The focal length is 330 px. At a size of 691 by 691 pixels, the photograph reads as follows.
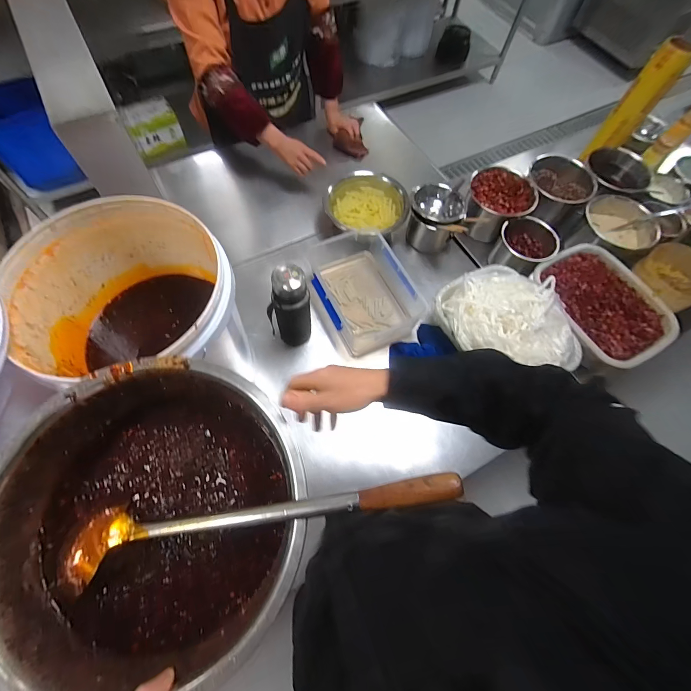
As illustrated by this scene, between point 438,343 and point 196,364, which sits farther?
point 438,343

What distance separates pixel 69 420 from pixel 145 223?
1.179 ft

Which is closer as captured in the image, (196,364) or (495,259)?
(196,364)

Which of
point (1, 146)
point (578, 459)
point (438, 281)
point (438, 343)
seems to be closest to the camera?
point (578, 459)

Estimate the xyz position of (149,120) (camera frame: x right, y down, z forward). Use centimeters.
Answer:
(-105.3, -120.9, 180.6)

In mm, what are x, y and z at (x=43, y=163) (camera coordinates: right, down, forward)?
(-1588, -952, 1747)

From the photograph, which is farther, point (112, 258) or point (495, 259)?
point (495, 259)

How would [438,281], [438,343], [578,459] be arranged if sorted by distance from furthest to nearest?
1. [438,281]
2. [438,343]
3. [578,459]

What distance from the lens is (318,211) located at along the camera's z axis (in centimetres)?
105.6

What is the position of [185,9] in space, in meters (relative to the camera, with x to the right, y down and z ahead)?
(-0.392, -0.818, 0.826)

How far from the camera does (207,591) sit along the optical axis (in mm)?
412

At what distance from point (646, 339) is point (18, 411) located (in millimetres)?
1287

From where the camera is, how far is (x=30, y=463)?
42.2 cm

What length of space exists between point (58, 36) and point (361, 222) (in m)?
0.72

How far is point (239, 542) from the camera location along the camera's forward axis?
43.4 cm

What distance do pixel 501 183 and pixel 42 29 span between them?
1108 mm

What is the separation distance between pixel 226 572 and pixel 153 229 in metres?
0.58

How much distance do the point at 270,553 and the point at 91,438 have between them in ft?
0.98

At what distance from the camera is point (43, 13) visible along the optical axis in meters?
0.61

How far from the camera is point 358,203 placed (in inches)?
40.76

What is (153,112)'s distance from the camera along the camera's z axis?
1.81m

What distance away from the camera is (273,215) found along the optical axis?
3.301 ft

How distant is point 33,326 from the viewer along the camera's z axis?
0.53 meters
